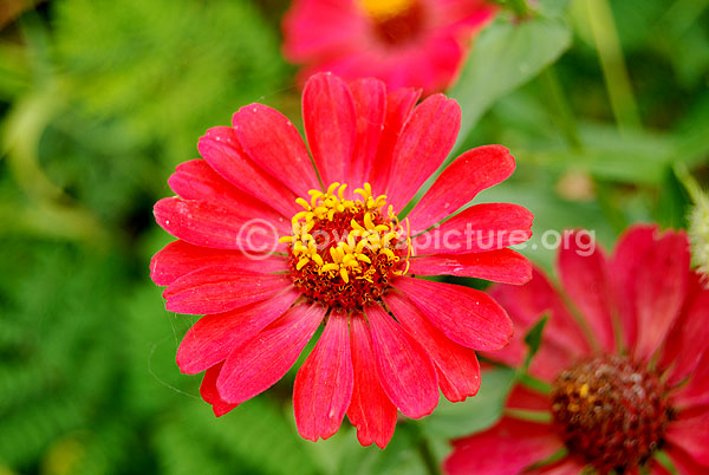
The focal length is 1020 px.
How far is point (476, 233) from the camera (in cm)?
15.3
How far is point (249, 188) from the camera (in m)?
0.166
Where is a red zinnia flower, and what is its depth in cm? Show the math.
Position in the image: (339, 259)
Endpoints: (151, 273), (527, 238)
Span in the image = √((527 - 151)² + (273 - 238)²) = 378 px
Actual span ≈ 6.0 cm
Depth = focal length × actual span / span in the image = 1020 × 6.0 / 378 = 16.2 cm
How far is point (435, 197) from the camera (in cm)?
16.2
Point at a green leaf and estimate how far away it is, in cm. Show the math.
Position in the image: (506, 63)
Endpoints: (460, 103), (557, 20)
Span in the image = √((557 - 460)² + (103 - 20)²) = 128 px
Actual span ≈ 2.5 cm
Depth = focal length × actual span / span in the image = 1020 × 2.5 / 128 = 19.9 cm
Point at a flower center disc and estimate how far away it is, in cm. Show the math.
Position in the image: (346, 247)
Endpoints: (338, 183), (353, 307)
Span in the image = √((353 - 338)² + (307 - 183)²) = 125 px
Actual span ≈ 2.1 cm
Depth = focal length × actual span / span in the image = 1020 × 2.1 / 125 = 17.1 cm
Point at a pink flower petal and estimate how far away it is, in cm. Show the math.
Position in the image: (207, 258)
Endpoints: (150, 262), (286, 260)
Span in the image = √((286 - 150)² + (262 - 260)²) = 136 px
Actual span ≈ 2.1 cm
Depth = focal length × actual span / span in the image = 1020 × 2.1 / 136 = 15.8 cm
